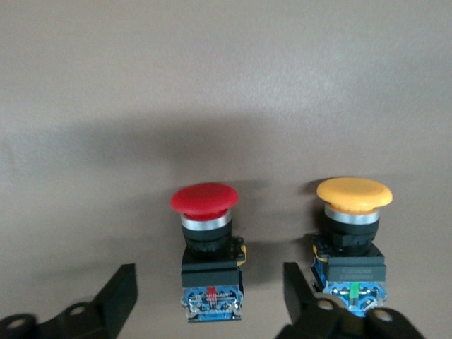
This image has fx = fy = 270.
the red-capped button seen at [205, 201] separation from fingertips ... 1.8 inches
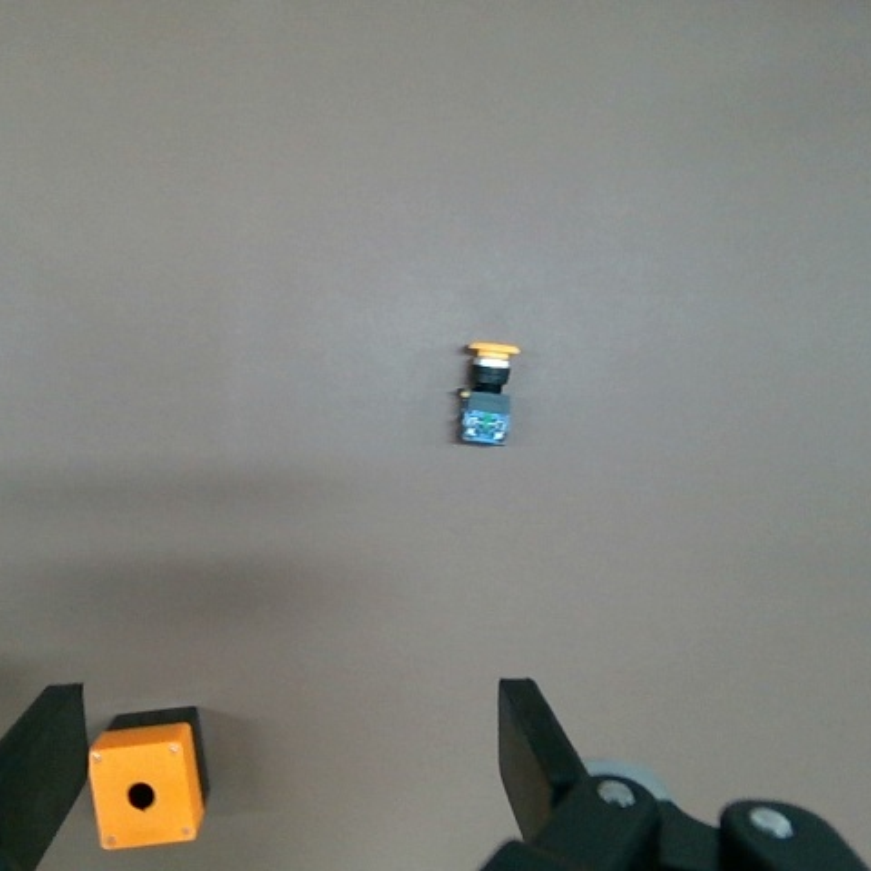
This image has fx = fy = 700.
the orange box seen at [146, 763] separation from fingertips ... 16.8 inches
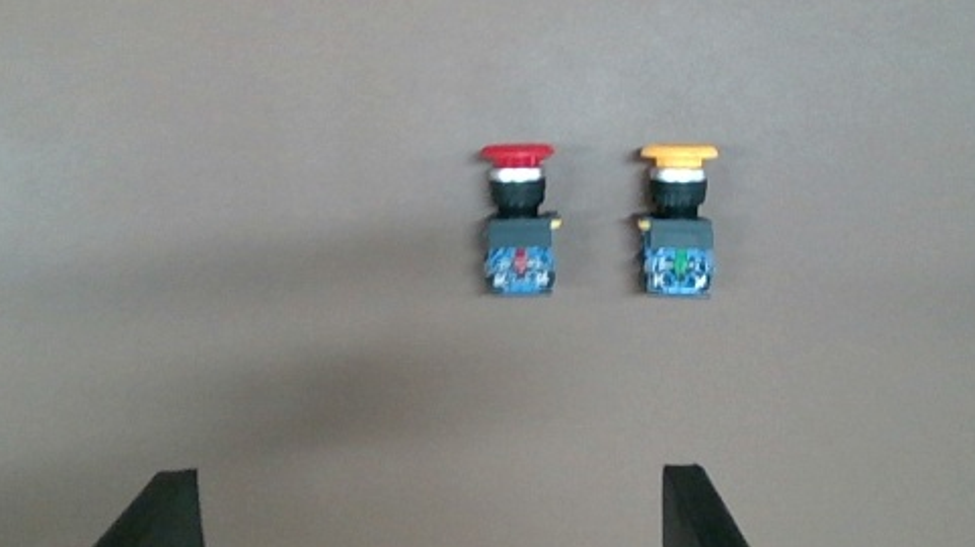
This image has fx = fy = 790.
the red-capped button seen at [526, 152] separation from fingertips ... 9.9 inches
